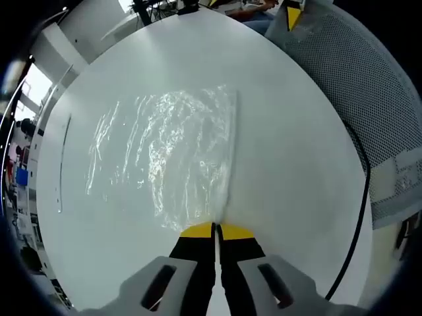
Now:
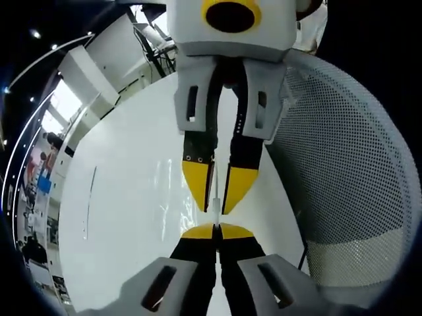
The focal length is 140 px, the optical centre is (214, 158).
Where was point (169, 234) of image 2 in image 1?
[196, 151]
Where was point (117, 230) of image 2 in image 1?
[100, 178]
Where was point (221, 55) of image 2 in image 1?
out of view
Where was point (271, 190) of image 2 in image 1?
[312, 93]
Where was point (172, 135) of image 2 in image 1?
[179, 51]
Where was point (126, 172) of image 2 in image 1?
[113, 99]
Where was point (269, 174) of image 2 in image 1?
[305, 81]
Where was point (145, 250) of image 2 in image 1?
[150, 194]
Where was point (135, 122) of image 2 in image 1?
[123, 57]
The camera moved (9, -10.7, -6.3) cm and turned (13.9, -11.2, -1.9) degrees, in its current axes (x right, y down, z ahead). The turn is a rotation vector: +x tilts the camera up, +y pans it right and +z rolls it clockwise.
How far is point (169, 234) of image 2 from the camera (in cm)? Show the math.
Match in image 1: (196, 151)
Lens distortion: too large to triangulate
Estimated depth ≈ 21.5 cm
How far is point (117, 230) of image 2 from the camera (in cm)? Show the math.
Match in image 1: (100, 178)
Lens distortion: too large to triangulate
Estimated depth ≈ 24.7 cm
